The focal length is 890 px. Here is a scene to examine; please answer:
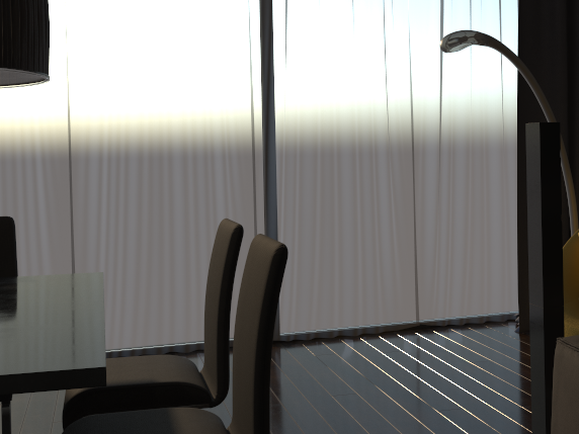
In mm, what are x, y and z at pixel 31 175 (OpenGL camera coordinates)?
(-1457, 239, -5144)

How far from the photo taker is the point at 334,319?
5.77 metres

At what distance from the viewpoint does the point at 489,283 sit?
20.2 feet

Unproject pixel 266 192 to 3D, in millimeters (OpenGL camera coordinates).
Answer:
(-141, 155, -5633)

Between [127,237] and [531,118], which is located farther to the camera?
[531,118]

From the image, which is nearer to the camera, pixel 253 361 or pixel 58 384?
pixel 58 384

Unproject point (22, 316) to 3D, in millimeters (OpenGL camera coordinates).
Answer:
(-722, -267, -2488)

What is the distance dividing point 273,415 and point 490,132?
285 centimetres

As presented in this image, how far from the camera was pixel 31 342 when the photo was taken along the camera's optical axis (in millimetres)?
2123

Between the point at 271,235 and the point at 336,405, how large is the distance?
160 cm

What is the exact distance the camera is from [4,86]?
2.81 meters

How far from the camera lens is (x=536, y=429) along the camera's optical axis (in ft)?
9.35

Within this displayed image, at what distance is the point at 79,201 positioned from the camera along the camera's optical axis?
5274 mm

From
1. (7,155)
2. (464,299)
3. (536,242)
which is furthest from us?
(464,299)

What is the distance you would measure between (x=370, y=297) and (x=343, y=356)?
2.22ft

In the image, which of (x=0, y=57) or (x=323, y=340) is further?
(x=323, y=340)

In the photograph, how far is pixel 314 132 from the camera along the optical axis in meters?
5.63

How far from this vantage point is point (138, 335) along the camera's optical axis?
5398 mm

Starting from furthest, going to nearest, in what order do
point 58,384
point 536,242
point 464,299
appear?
point 464,299
point 536,242
point 58,384

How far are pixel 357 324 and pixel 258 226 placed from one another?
924 mm

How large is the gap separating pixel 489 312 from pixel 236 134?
218 centimetres

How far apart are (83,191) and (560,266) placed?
3.27m

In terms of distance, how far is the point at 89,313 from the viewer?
2502 millimetres
